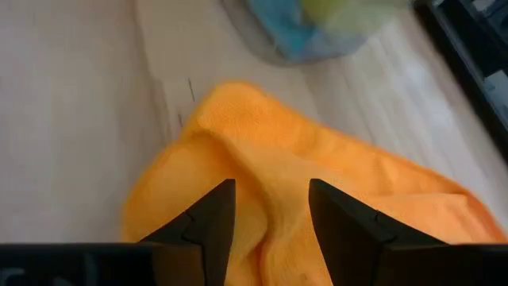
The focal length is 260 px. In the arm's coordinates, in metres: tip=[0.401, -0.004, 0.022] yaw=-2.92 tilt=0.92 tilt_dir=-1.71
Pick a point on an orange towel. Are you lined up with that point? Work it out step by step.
Orange towel: at (249, 142)
Going straight down, the gripper lands at: (249, 203)
Offset right in the image ~ -0.002 m
Offset up in the image ~ 0.034 m
Image right, in the arm's axes = (cos(yaw), sin(yaw)) = (cos(-2.92), sin(-2.92)) = (-0.976, -0.220)
Image up, in the arm's axes = (-sin(yaw), cos(yaw)) = (0.220, -0.976)
Move = offset right * image right + offset up * image up = -0.002 * (-0.976, -0.220) + 0.034 * (0.220, -0.976) = (0.009, -0.033) m
Goal = tip + move = (0.401, -0.004) + (0.009, -0.033) = (0.410, -0.037) m
Distance to move = sqrt(0.009**2 + (-0.033)**2) = 0.034 m
Lined up (within 0.02 m)? 0.034 >= 0.02, so no
